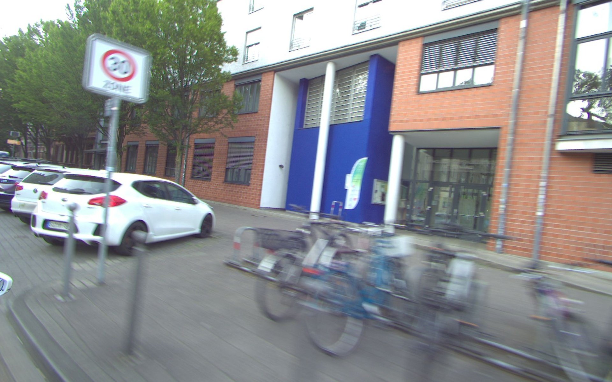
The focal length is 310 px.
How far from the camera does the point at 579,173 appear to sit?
8262mm

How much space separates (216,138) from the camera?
18.8m

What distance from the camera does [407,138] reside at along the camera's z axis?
1239 cm

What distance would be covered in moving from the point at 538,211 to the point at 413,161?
6.89 metres

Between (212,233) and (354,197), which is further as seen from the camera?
(354,197)

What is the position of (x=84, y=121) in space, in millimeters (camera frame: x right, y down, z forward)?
(-13460, -4573, 19013)

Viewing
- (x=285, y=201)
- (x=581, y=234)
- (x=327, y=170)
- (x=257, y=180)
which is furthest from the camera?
(x=285, y=201)

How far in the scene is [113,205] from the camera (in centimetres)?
539

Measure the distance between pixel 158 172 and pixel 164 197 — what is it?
18.5 m

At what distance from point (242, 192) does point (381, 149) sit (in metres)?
7.75

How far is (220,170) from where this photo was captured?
60.2 feet

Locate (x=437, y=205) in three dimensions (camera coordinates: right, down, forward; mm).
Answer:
(6433, 287, 15501)

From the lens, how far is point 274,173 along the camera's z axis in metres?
16.7

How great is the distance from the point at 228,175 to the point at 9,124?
1073 inches

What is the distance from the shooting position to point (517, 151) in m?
9.15

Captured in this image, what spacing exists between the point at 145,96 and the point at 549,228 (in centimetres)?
1002

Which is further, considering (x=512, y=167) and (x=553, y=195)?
(x=512, y=167)

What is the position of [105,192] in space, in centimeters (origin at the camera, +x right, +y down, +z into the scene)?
(-343, -12, 534)

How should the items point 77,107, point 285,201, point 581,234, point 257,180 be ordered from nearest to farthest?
point 581,234 → point 257,180 → point 285,201 → point 77,107

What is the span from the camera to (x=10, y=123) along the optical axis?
32543 mm

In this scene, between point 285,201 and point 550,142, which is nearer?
point 550,142

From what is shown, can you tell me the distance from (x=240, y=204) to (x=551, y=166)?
1329cm

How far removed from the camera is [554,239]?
8521 mm
